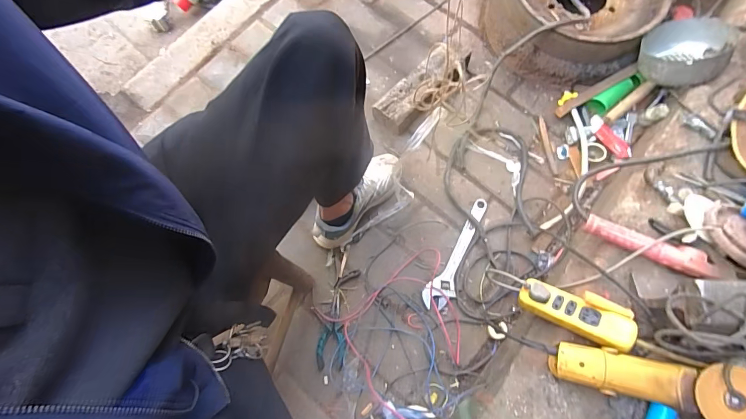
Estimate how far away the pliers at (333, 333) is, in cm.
83.4
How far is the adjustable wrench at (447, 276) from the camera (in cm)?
88.0
